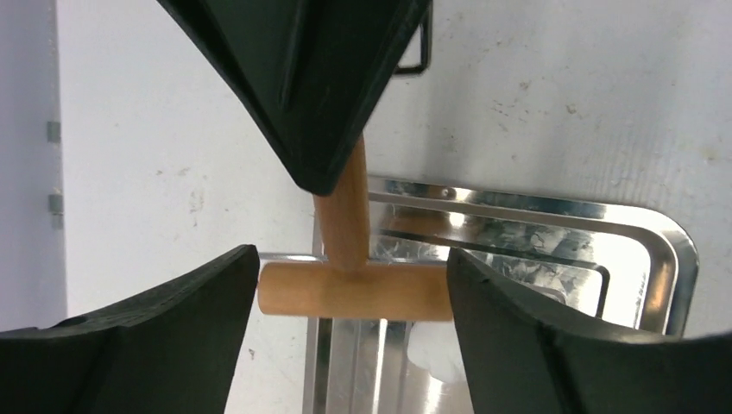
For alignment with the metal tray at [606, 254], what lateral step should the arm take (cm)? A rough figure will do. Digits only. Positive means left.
-17
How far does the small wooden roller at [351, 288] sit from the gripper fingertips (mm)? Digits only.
37
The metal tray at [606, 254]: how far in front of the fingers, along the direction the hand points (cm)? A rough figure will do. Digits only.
5
